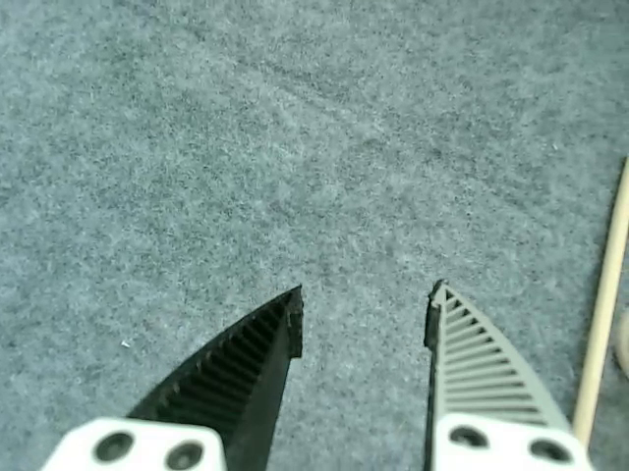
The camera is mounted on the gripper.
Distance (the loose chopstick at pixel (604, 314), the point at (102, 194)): 0.192m
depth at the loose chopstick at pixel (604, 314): 0.160m
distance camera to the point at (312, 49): 0.182m
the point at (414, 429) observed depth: 0.161m
